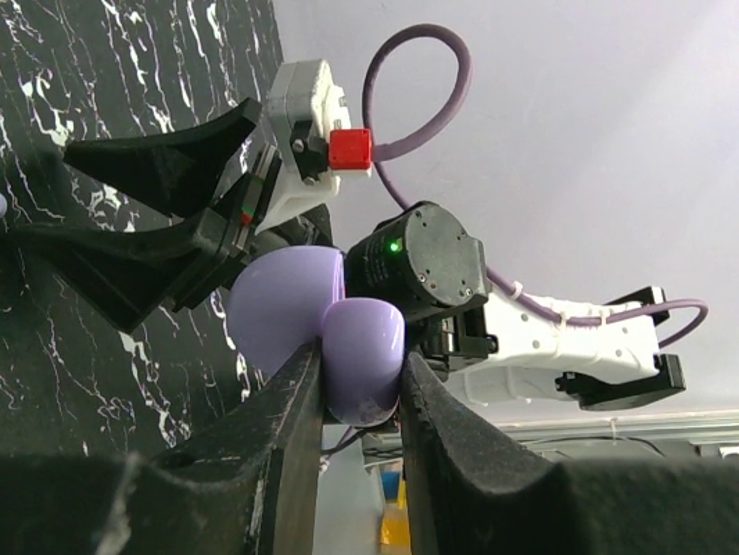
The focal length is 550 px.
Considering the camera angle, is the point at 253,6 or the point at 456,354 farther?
the point at 253,6

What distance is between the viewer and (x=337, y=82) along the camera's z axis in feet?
2.731

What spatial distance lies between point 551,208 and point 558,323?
47.9 cm

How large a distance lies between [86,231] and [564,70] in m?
0.718

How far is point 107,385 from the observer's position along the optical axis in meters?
0.343

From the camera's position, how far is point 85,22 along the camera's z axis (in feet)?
1.203

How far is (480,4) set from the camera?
2.527 ft

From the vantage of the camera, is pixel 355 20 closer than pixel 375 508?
Yes

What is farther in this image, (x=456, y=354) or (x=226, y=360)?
(x=226, y=360)

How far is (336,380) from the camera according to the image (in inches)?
5.39

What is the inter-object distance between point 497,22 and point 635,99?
0.227m

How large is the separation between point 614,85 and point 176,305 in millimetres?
719

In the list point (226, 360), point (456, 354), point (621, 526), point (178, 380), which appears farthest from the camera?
point (226, 360)

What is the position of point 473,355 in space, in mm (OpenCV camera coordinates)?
(71, 54, 371)

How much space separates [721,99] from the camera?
2.504ft

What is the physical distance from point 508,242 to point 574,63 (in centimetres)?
27.8

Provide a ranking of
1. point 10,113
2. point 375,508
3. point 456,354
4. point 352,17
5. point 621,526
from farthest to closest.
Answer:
1. point 375,508
2. point 352,17
3. point 456,354
4. point 10,113
5. point 621,526

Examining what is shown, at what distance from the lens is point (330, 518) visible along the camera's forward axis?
755mm

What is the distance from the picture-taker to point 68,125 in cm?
33.9

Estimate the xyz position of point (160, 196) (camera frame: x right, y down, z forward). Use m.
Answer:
(-0.132, -0.051, 0.343)

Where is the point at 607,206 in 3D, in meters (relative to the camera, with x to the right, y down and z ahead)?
(0.368, -0.110, 0.839)

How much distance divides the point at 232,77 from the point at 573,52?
1.581 ft

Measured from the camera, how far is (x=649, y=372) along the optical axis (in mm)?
448
